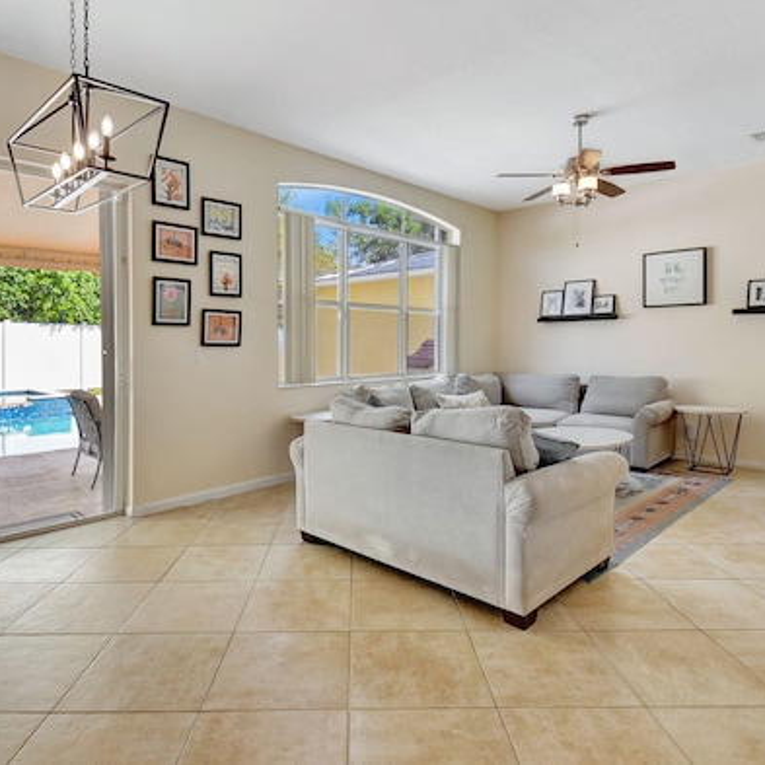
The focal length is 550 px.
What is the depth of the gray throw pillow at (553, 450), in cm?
272.1
